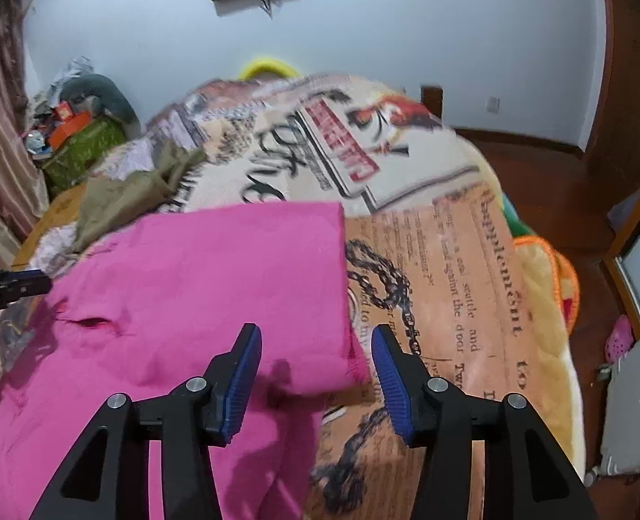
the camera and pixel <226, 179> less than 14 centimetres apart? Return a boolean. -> false
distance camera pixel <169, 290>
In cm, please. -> 21.1
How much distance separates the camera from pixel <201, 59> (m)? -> 1.081
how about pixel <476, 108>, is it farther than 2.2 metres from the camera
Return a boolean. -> false
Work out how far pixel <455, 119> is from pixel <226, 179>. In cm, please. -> 152.4
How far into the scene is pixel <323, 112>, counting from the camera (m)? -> 0.435
